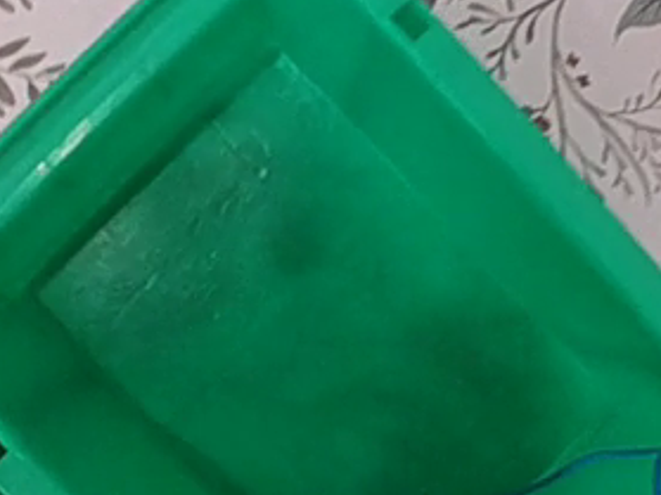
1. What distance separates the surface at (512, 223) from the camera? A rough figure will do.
17 centimeters.
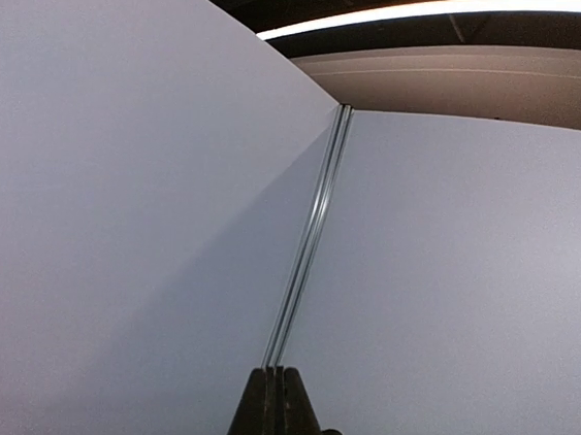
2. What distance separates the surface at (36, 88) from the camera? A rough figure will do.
36 centimeters.
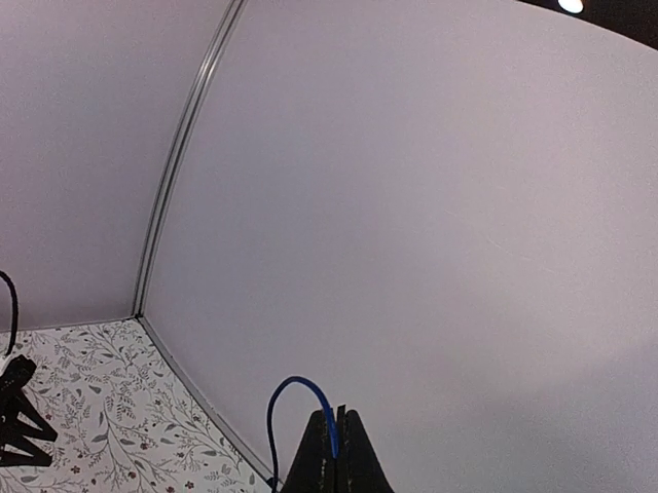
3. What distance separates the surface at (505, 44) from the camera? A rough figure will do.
39 centimeters.
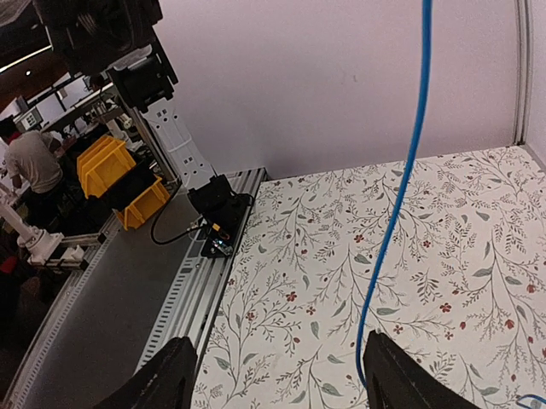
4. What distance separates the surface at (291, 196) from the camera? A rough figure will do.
68 centimeters.
